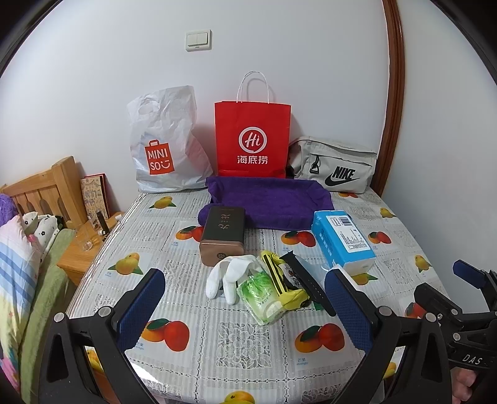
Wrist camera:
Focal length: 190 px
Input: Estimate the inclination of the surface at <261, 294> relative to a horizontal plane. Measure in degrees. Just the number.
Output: 14
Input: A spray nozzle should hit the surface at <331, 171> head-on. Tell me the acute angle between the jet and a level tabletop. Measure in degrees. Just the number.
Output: 15
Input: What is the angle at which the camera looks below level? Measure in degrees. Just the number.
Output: 32
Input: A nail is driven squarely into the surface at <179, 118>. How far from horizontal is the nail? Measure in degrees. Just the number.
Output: 7
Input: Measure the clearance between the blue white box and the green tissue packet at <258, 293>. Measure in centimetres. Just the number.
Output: 13.3
